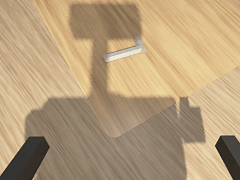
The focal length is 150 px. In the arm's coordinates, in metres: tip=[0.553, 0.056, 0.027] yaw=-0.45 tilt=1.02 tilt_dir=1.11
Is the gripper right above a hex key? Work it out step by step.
Hex key: at (127, 52)
Going straight down, the gripper lands at: (131, 146)
Offset right in the image: about -0.006 m
Offset up in the image: about 0.102 m
Image right, in the arm's axes = (cos(yaw), sin(yaw)) = (cos(-0.45), sin(-0.45)) = (0.900, -0.435)
Image up, in the arm's axes = (-sin(yaw), cos(yaw)) = (0.435, 0.900)
Move = offset right * image right + offset up * image up = -0.006 * (0.900, -0.435) + 0.102 * (0.435, 0.900) = (0.039, 0.094) m
Goal = tip + move = (0.553, 0.056) + (0.039, 0.094) = (0.592, 0.150) m
Length of the move = sqrt(0.039^2 + 0.094^2) = 0.102 m
Lined up (within 0.02 m)? 0.102 >= 0.02, so no
